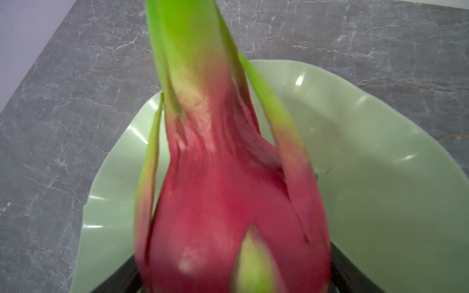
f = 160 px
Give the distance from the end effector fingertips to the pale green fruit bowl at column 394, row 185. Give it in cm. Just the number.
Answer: 9.1
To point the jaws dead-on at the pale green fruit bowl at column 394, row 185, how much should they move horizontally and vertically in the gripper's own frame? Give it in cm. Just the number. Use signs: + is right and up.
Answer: (8.7, 2.8)
